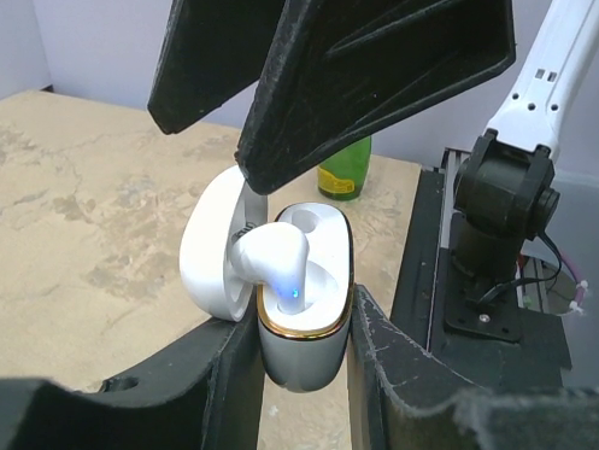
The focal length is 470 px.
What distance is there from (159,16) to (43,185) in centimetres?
34.1

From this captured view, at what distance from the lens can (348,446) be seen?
0.34 meters

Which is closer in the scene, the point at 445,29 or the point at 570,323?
the point at 445,29

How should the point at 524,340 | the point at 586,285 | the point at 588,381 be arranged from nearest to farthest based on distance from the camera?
the point at 588,381 → the point at 524,340 → the point at 586,285

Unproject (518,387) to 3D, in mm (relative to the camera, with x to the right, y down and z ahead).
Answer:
(180, 133, 373)

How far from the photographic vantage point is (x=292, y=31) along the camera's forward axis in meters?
0.10

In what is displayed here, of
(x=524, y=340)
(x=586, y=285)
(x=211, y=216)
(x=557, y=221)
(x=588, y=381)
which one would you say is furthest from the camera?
(x=557, y=221)

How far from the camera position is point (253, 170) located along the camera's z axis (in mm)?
116

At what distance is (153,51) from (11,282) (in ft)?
1.59

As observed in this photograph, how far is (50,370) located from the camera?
0.38 metres

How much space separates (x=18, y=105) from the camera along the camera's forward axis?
79.5 cm

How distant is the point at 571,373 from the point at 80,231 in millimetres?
509

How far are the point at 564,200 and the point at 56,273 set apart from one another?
0.63 meters

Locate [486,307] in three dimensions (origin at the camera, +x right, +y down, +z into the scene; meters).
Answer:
(0.181, 0.079, 0.445)

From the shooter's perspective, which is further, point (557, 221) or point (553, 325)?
point (557, 221)

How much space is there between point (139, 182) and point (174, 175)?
0.04 metres

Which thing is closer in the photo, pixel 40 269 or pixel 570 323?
pixel 570 323

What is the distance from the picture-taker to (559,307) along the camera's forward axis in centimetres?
45.1

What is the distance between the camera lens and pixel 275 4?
0.570ft

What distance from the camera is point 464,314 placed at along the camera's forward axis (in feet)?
1.43

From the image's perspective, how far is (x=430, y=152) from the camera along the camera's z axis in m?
0.74

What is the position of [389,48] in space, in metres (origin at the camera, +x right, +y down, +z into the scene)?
(0.023, -0.044, 0.116)

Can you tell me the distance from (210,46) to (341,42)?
72 mm
